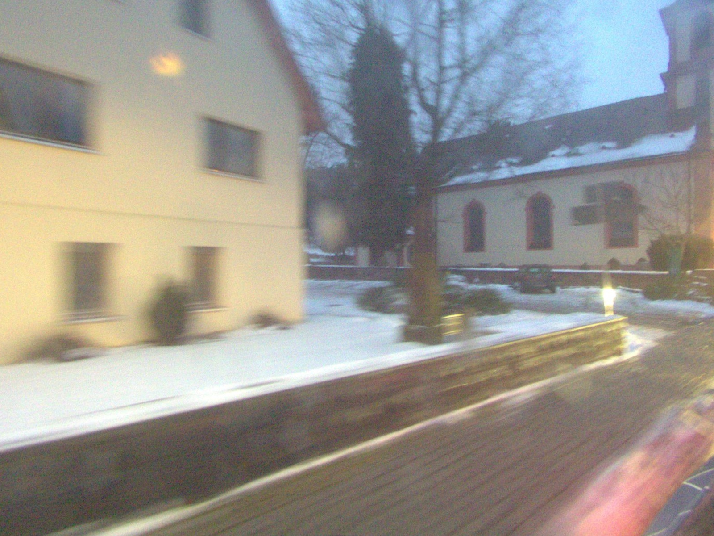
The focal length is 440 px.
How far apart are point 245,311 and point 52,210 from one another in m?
4.20

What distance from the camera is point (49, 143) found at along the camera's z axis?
6855mm

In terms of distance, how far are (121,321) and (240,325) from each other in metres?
2.57

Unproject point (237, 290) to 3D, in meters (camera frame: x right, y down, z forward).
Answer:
(-2.63, 0.47, 9.65)

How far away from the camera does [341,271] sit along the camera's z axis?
37.3m

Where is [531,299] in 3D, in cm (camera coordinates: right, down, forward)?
(720, 126, 1860)

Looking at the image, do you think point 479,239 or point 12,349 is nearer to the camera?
point 12,349

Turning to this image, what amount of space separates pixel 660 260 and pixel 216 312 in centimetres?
2392

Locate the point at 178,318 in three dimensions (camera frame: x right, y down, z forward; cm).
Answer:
(-328, 89, 805)

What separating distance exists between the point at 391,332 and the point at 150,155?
5692 millimetres

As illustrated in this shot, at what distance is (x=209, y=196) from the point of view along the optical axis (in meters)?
9.14

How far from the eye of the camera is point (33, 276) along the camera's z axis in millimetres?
6670

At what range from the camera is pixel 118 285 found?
769 centimetres

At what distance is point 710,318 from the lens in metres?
12.7

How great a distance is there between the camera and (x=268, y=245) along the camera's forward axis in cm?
1034

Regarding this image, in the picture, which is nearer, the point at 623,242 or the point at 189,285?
the point at 189,285

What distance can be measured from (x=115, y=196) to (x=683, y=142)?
34470 mm

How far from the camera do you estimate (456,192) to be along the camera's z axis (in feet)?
131

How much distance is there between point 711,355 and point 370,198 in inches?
1132

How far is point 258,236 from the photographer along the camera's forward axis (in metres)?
10.1

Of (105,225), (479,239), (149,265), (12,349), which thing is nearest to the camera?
(12,349)

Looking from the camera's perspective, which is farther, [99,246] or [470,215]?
[470,215]

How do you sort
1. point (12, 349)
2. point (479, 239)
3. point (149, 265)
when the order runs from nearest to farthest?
point (12, 349)
point (149, 265)
point (479, 239)
